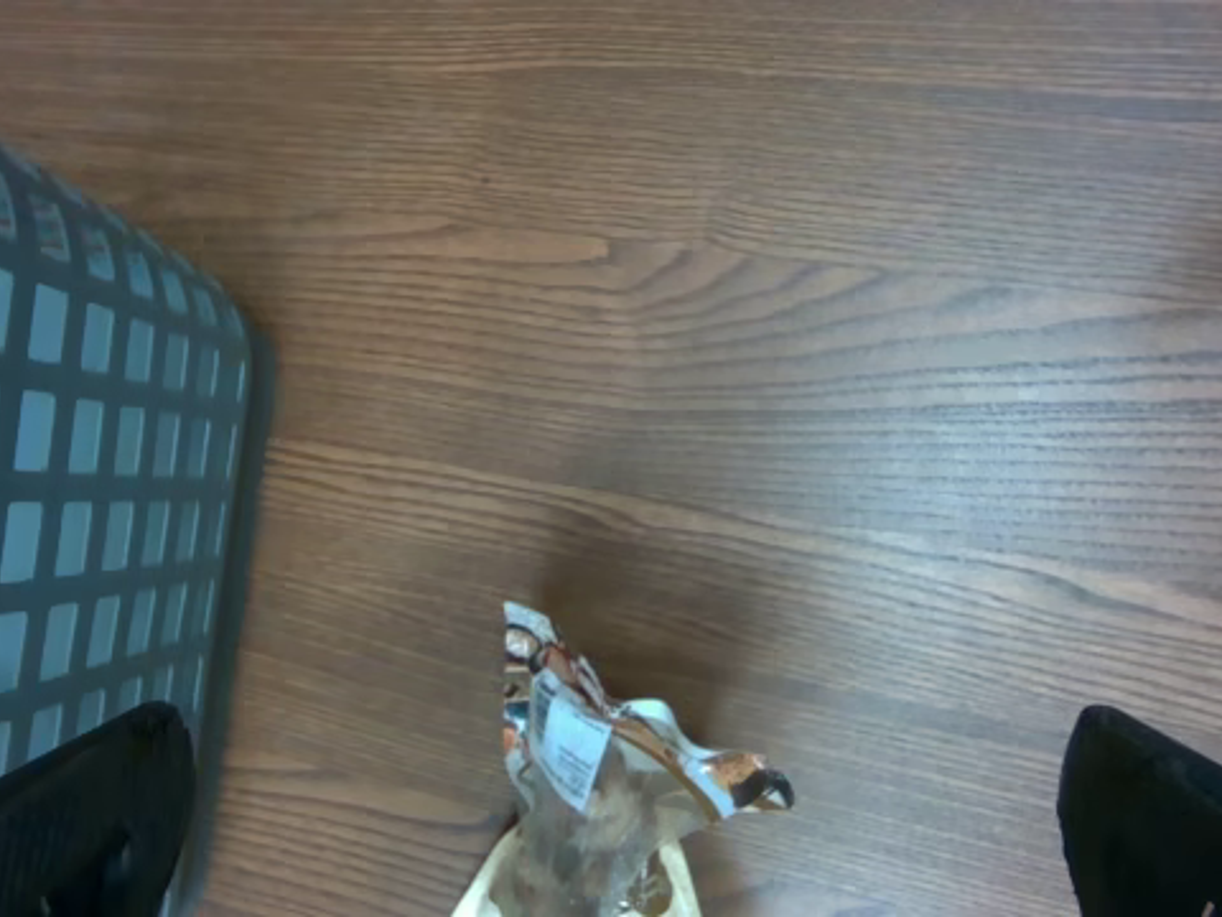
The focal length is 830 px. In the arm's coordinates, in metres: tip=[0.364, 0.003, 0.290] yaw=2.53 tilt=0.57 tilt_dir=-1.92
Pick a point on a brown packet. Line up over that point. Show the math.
Brown packet: at (619, 785)
Going straight down, the gripper lands at: (716, 590)
Offset right in the image ≈ -0.033 m
Offset up in the image ≈ -0.067 m
Image right, in the arm's axes = (cos(yaw), sin(yaw)) = (cos(2.53), sin(2.53)) = (-0.819, 0.574)
Image up, in the arm's axes = (-sin(yaw), cos(yaw)) = (-0.574, -0.819)
Move = offset right × image right + offset up × image up = -0.033 × (-0.819, 0.574) + (-0.067) × (-0.574, -0.819) = (0.065, 0.036) m
Target = tip + move = (0.364, 0.003) + (0.065, 0.036) = (0.429, 0.039) m
Distance to move = √(0.065² + 0.036²) = 0.074 m
Lined up before moving (within 0.02 m)? 0.074 ≥ 0.02, so no
